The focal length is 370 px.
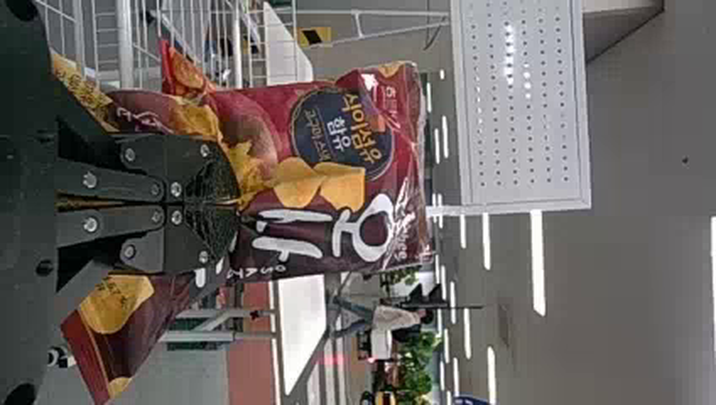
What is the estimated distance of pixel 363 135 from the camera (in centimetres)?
21.6

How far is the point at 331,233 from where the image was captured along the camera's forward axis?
208 millimetres

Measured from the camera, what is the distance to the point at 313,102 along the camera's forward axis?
0.217 meters

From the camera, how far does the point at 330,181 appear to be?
204 millimetres

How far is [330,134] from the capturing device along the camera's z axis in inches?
8.41

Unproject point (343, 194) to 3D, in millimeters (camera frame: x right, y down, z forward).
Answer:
(-11, -3, 206)

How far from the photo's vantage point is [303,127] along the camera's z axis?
0.212 m

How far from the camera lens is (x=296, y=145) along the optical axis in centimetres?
21.0

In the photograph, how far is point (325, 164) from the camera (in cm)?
20.9

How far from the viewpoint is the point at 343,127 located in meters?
0.215

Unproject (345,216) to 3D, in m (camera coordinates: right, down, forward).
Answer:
(-0.010, 0.009, 0.208)
